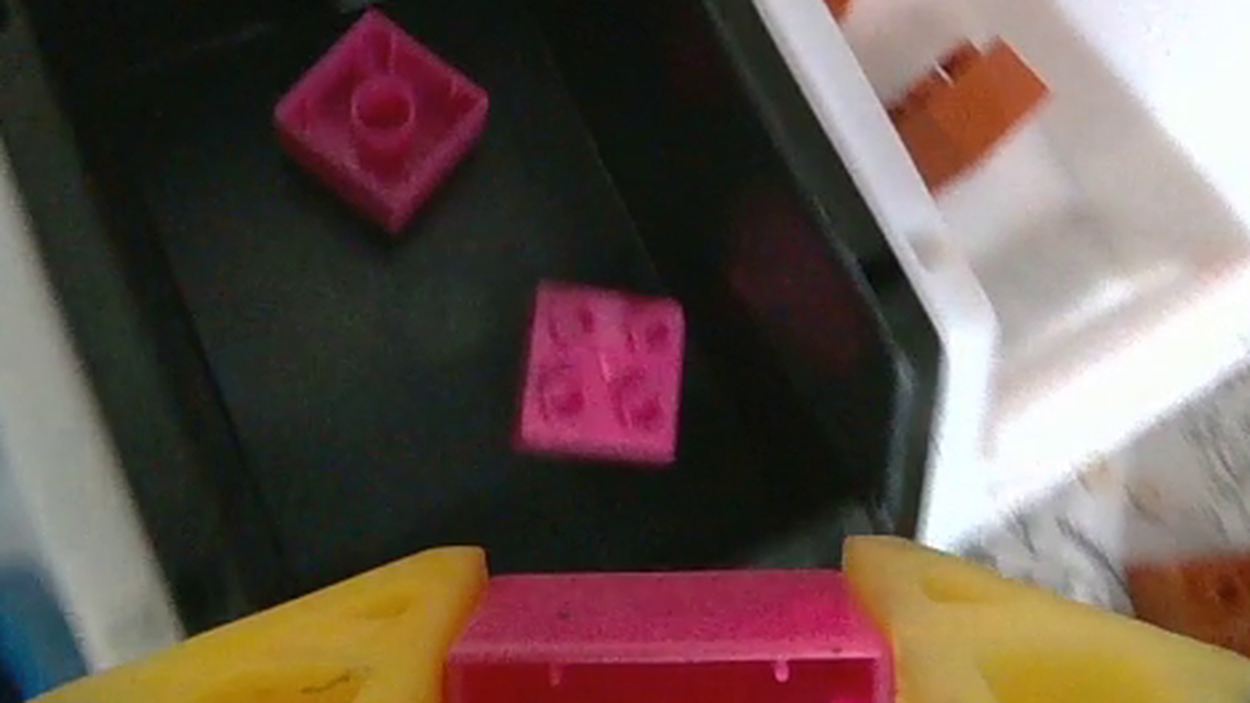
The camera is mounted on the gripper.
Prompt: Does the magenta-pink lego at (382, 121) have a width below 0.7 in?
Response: No

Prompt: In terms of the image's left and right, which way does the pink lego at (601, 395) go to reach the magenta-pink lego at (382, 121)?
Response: left

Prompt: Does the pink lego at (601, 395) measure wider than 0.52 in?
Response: Yes

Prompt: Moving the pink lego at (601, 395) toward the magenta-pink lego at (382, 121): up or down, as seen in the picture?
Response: up

